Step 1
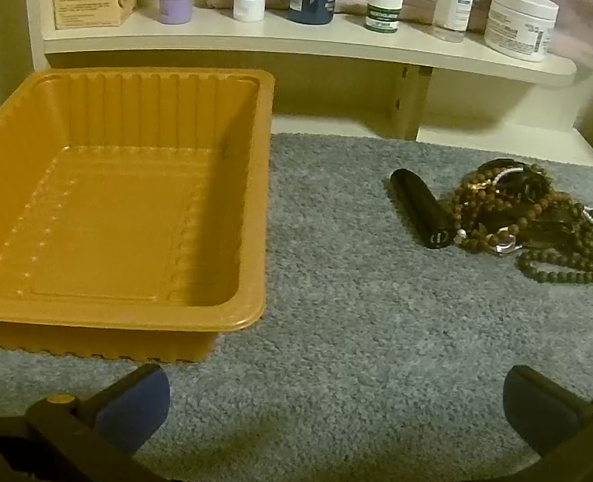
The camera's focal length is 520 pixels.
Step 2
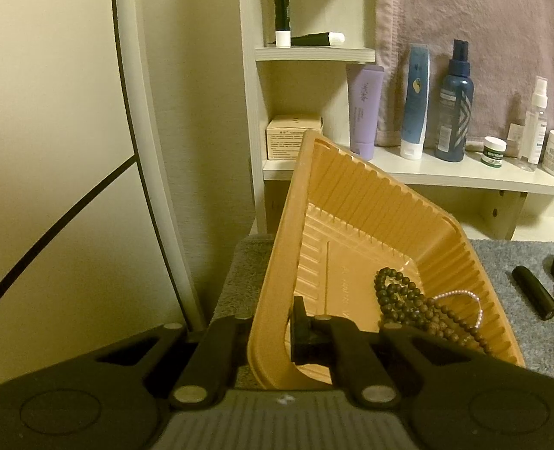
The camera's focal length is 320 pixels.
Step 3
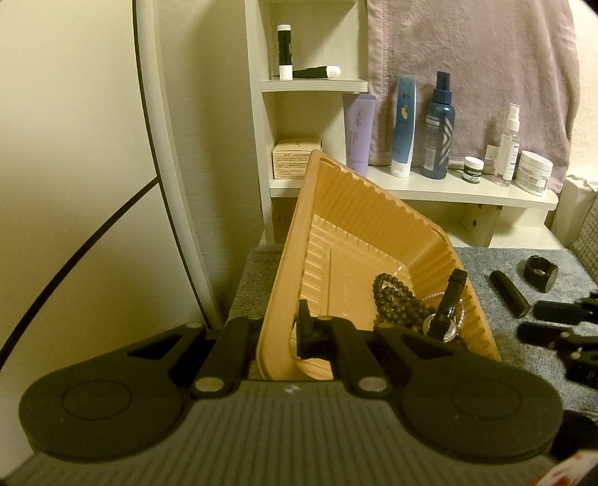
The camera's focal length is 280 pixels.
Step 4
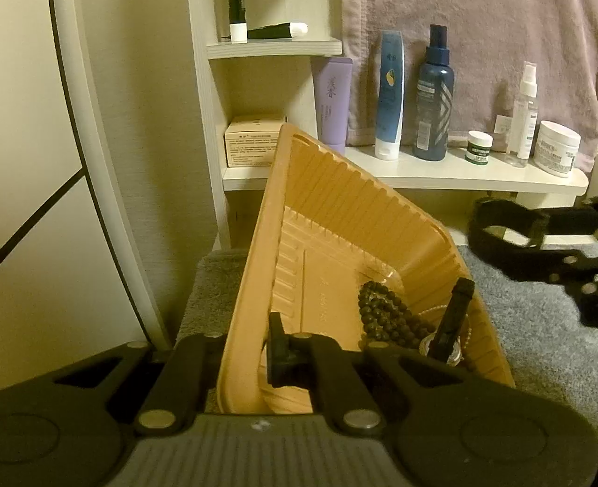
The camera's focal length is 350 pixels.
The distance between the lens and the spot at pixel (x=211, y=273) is 13.8 in.
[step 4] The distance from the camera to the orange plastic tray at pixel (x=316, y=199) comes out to 13.0 in.
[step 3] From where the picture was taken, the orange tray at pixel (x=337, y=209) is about 12.8 in away.
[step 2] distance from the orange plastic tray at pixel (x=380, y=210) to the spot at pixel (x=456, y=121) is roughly 5.9 in
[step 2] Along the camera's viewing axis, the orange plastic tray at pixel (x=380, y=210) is 13.2 in out.
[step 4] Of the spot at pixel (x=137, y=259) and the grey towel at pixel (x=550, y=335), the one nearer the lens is the grey towel at pixel (x=550, y=335).
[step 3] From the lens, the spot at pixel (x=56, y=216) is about 8.0 in away.
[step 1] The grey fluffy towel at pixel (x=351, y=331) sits 11.4 in from the camera.
